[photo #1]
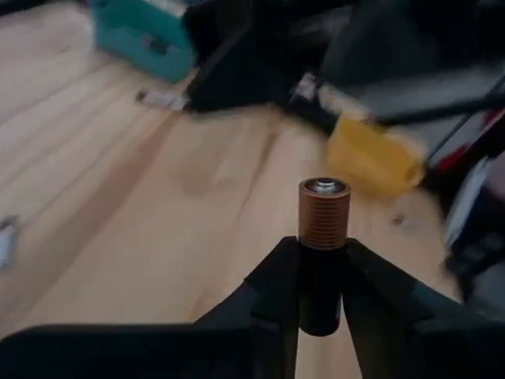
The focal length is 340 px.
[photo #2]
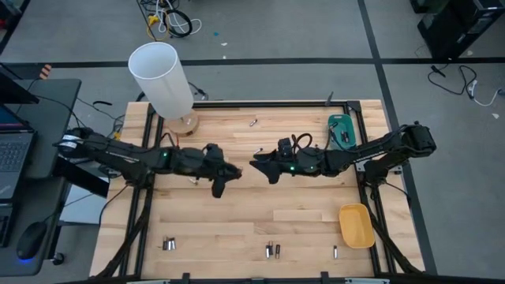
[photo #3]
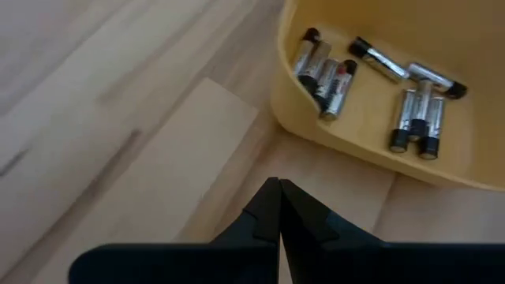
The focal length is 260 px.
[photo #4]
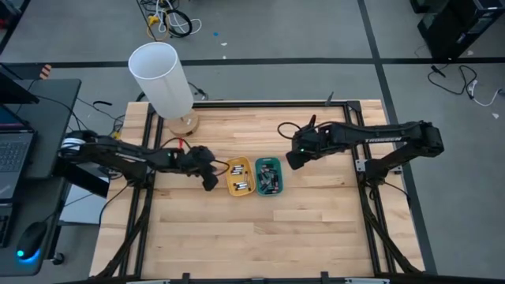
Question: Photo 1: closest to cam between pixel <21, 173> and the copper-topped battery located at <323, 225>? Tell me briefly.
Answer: Going with the copper-topped battery located at <323, 225>.

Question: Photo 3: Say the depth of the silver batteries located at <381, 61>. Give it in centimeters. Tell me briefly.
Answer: Close to 17.6 cm.

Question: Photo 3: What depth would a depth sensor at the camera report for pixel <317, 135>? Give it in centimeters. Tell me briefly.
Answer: Roughly 14.2 cm.

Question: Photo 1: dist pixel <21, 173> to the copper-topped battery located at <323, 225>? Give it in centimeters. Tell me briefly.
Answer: approx 34.1 cm

